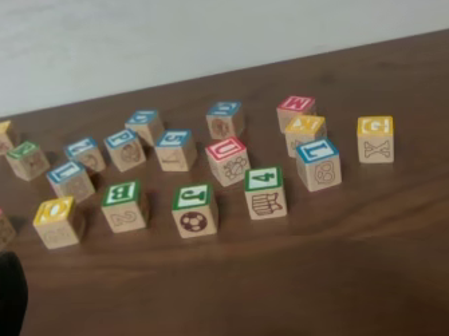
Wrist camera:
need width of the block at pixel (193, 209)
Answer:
Around 1.3 inches, I'd say.
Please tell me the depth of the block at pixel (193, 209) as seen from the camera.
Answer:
Approximately 13.3 inches.
